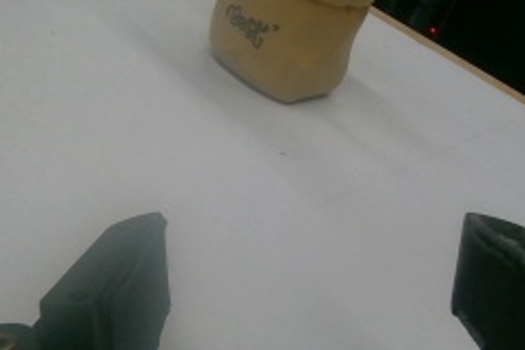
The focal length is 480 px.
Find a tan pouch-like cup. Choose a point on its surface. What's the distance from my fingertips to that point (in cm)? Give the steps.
Where the fingertips would meet: at (312, 260), depth ≈ 11.2 cm
Tan pouch-like cup: at (289, 14), depth ≈ 24.3 cm
Ahead = object depth − fingertip depth = 24.3 − 11.2 = 13.1 cm
Right of the fingertips ≈ -0.1 cm
Down from the fingertips ≈ -11.6 cm
Total distance = √(ahead² + right² + down²) = √(13.1² + (-0.1)² + (-11.6)²) = 17.5 cm
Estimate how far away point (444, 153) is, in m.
0.29
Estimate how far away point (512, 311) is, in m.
0.08
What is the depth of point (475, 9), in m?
1.72
